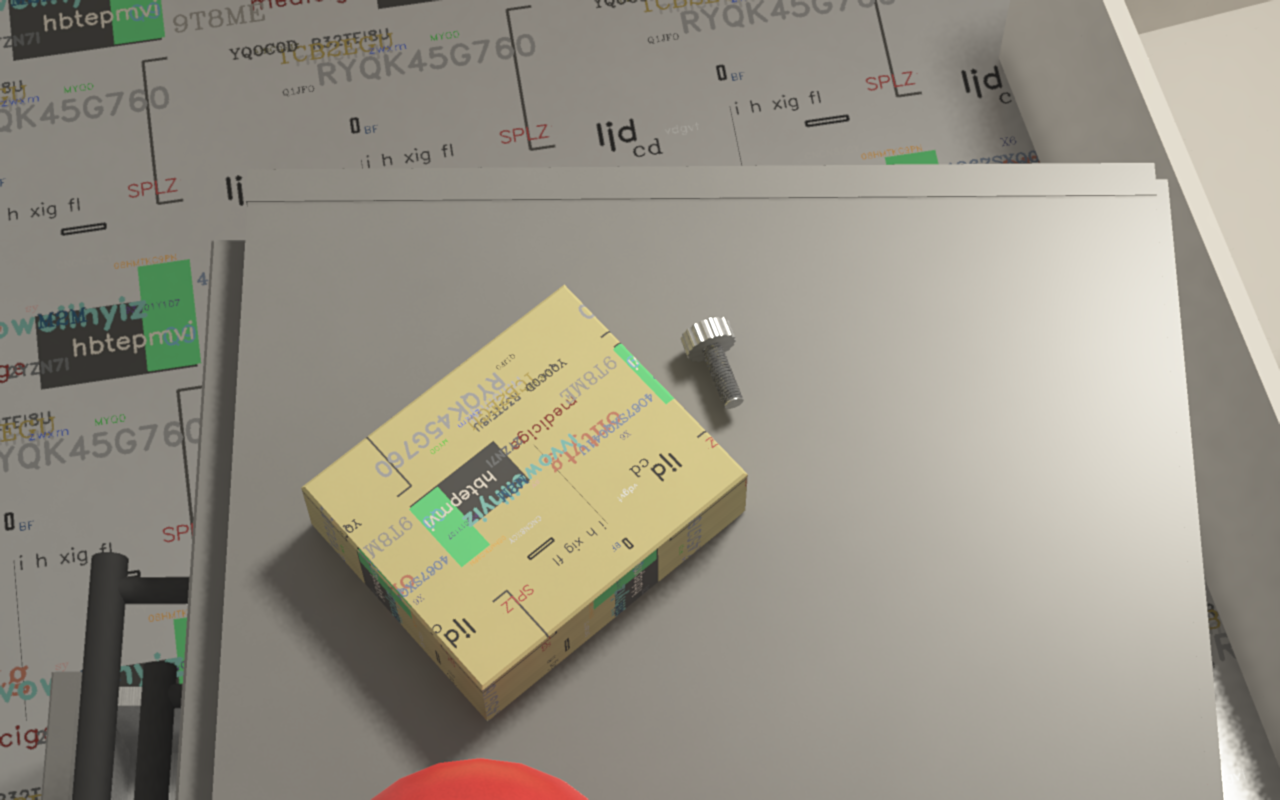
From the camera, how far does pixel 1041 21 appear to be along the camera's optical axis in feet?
4.324

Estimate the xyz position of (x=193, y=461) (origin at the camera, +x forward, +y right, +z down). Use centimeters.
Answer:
(132.0, -20.3, 2.8)

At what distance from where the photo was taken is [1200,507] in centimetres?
127.1

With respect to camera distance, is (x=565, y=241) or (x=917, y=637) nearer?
(x=917, y=637)

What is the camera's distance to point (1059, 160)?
4.423ft

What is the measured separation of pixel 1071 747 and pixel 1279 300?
62.6 cm

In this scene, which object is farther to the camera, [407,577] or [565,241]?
[565,241]

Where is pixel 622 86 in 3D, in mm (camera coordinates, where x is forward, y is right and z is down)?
(1401, -8, -151)

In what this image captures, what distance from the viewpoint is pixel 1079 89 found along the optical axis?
50.67 inches

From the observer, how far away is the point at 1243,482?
120.2 cm

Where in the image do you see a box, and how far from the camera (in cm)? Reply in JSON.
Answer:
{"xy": [526, 500], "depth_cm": 76.6}

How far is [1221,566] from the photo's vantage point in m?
1.263

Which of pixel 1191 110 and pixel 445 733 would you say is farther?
pixel 1191 110

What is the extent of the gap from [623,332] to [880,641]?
0.115 meters

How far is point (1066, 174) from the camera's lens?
0.836 meters

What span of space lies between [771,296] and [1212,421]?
1.482 ft

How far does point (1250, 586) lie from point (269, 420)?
22.10 inches

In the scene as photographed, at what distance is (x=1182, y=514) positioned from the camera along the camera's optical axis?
0.792 metres
